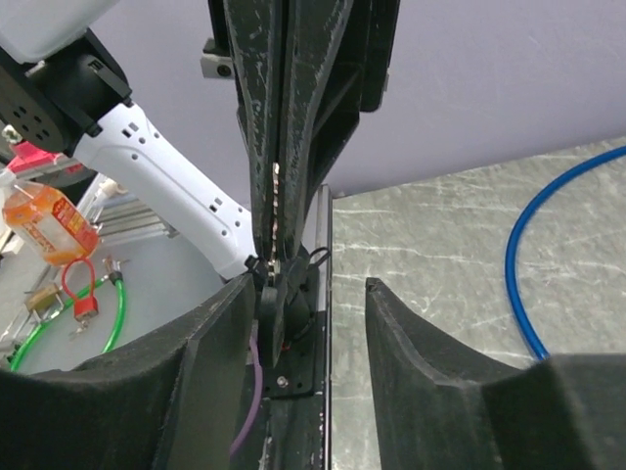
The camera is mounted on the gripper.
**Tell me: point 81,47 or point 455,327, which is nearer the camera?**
Point 81,47

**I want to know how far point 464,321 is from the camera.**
492 mm

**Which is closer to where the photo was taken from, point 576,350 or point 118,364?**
Point 118,364

